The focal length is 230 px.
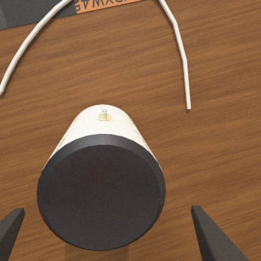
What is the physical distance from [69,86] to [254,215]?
256mm

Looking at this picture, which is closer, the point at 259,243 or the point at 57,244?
the point at 57,244

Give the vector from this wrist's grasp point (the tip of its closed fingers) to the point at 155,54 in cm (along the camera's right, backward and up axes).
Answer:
(3.5, -10.9, 11.0)

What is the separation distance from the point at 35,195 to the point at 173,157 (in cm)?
14.9

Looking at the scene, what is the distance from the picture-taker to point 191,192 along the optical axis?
0.260m

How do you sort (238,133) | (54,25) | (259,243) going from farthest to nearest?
1. (259,243)
2. (238,133)
3. (54,25)

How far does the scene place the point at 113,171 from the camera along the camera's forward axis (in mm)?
113

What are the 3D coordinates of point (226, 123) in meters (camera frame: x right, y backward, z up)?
(0.101, -0.246, 0.008)

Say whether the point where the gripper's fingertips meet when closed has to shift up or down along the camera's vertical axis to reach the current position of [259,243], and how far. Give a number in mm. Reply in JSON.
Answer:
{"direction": "down", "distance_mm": 102}

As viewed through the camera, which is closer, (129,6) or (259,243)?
(129,6)

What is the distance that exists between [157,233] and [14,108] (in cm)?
20.3

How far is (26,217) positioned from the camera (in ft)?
0.804

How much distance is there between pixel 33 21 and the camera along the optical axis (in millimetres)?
202

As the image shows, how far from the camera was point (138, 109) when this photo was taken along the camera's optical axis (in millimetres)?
232

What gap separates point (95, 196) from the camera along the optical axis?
115mm

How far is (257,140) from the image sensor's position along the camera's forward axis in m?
0.255

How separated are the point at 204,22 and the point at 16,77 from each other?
18.1 cm

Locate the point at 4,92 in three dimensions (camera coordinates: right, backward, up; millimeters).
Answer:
(-115, -214, 35)

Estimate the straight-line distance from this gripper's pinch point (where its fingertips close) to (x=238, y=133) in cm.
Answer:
19.0

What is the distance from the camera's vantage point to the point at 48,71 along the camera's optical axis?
0.702 ft

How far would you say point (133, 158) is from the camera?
11.3 centimetres

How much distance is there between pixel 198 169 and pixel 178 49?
0.128m

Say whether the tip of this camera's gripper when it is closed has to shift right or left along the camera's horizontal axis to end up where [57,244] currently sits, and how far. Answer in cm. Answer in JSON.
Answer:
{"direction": "left", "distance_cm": 7.0}

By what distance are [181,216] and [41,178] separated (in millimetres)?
198

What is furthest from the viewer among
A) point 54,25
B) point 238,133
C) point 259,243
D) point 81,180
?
point 259,243

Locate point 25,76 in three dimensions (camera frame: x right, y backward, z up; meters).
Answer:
(-0.095, -0.213, 0.049)
